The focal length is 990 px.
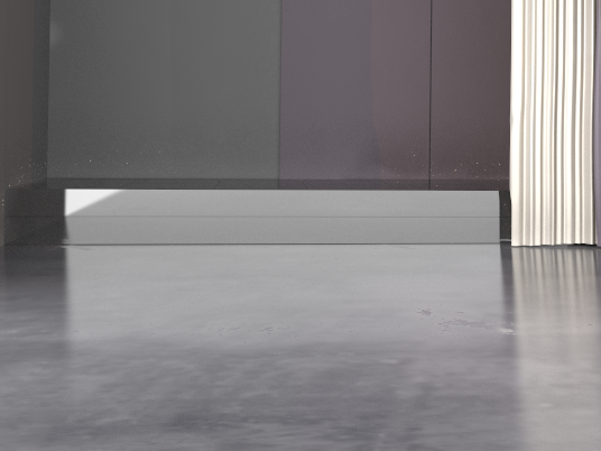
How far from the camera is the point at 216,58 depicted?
648 centimetres

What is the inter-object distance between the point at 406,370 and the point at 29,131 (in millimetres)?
3856

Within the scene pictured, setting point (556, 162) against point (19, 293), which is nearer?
point (19, 293)

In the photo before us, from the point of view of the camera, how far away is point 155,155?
6530 mm

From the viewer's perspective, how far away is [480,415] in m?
2.35

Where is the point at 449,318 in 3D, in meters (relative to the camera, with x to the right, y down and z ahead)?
(0.52, 0.32, 3.49)

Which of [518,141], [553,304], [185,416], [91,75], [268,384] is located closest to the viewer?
[185,416]

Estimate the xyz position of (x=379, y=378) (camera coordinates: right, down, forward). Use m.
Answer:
(0.21, 0.40, 2.69)

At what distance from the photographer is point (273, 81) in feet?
21.3

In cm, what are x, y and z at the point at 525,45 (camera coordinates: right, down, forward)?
(125, -100, 539)

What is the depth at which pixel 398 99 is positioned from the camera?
652cm

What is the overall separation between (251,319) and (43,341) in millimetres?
695

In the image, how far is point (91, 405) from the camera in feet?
8.12

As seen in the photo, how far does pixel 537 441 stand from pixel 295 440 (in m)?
0.52

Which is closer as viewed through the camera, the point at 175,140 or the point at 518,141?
the point at 518,141

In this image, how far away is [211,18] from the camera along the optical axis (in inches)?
254

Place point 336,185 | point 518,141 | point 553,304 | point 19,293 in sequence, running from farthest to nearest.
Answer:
1. point 336,185
2. point 518,141
3. point 19,293
4. point 553,304

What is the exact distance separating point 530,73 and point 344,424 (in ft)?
11.6

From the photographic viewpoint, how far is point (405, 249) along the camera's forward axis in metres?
5.34

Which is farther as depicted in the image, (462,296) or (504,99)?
(504,99)

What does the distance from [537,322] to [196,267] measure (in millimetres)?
1824

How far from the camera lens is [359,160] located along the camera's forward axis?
656 cm

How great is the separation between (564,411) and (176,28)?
15.2 ft
